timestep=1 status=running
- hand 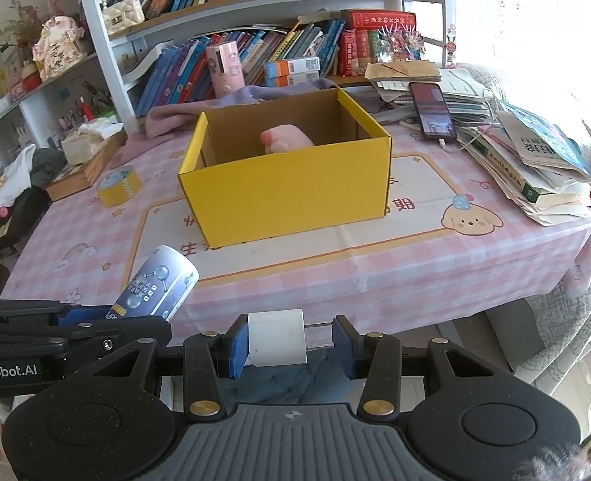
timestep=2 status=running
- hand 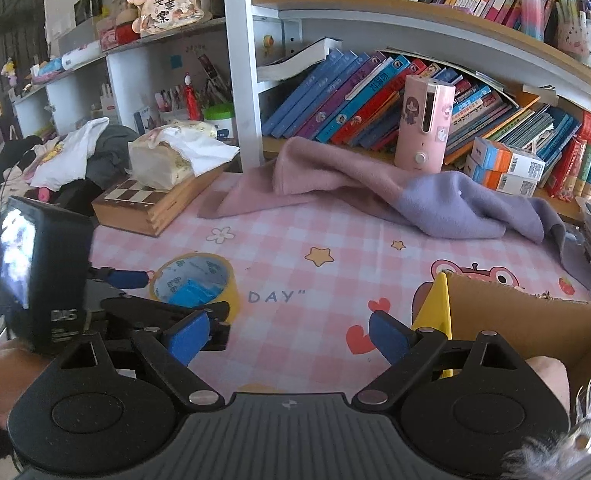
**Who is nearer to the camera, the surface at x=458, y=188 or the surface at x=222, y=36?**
surface at x=458, y=188

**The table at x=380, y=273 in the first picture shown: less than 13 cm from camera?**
nope

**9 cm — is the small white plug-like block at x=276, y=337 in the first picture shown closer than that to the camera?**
nope

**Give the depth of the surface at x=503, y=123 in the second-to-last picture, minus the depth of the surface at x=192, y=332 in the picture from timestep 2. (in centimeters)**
33.4

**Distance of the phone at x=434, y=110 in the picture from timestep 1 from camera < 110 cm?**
yep

